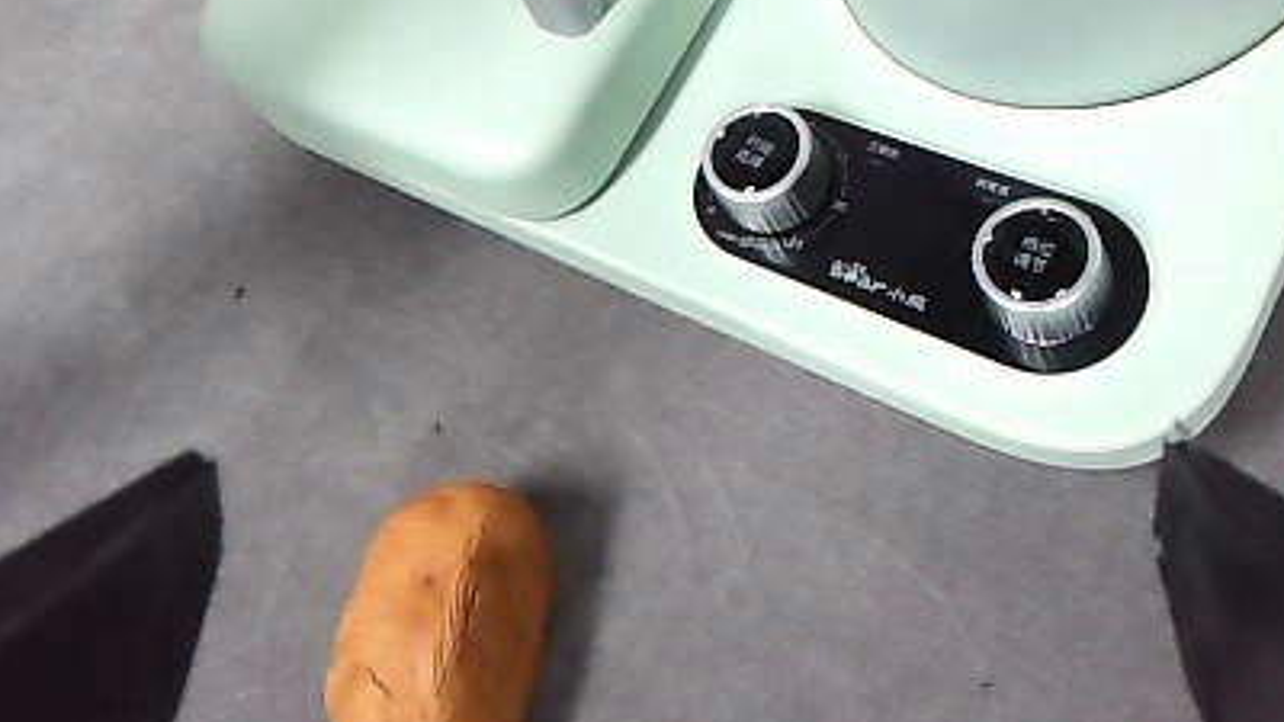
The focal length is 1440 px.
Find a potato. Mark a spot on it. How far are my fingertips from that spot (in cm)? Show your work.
Where the fingertips would meet: pixel (698, 497), depth ~ 12.3 cm
Potato: pixel (444, 653), depth ~ 39.8 cm
Ahead = object depth - fingertip depth = 39.8 - 12.3 = 27.5 cm
Right of the fingertips ~ -6.8 cm
Down from the fingertips ~ 10.9 cm
Straight-line distance = sqrt(ahead**2 + right**2 + down**2) = sqrt(27.5**2 + (-6.8)**2 + 10.9**2) = 30.4 cm
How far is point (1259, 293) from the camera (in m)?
0.36
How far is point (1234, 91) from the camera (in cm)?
39.0
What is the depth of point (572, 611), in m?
0.44
